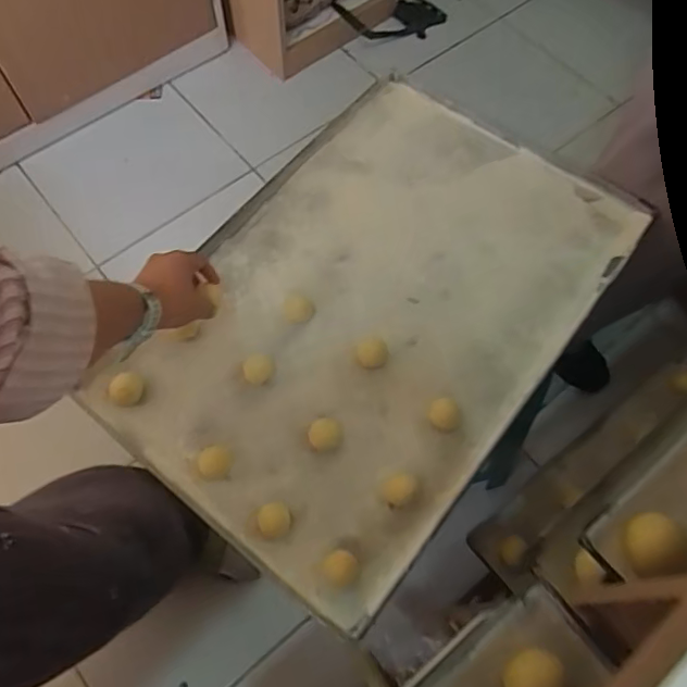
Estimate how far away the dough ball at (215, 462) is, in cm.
63.3
